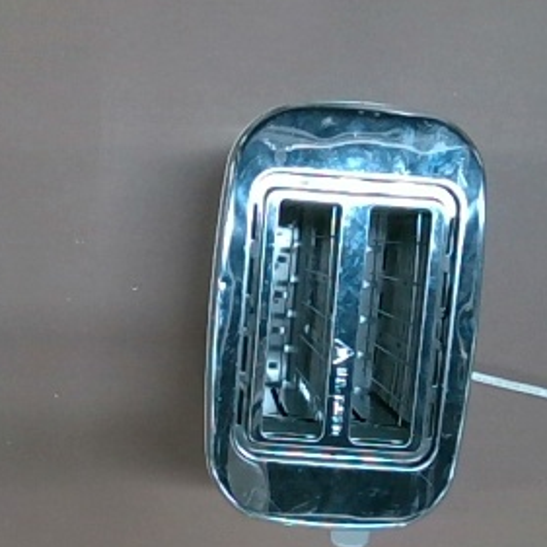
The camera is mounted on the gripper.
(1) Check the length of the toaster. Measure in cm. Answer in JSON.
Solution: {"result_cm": 24.4}
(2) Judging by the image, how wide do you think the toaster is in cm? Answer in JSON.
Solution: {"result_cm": 15.5}
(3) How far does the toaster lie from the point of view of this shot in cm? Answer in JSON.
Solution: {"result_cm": 43.6}
